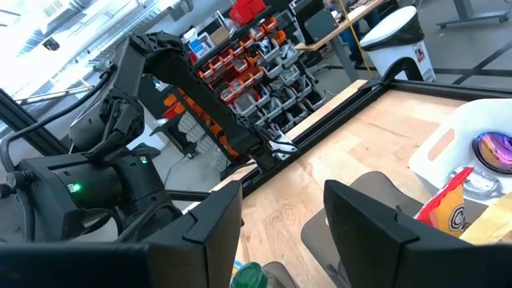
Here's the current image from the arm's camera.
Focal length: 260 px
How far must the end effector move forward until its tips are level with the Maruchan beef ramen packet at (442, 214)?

7.2 cm.

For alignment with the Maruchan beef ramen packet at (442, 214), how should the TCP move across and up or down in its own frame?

Right by 13.3 cm; down by 6.5 cm.

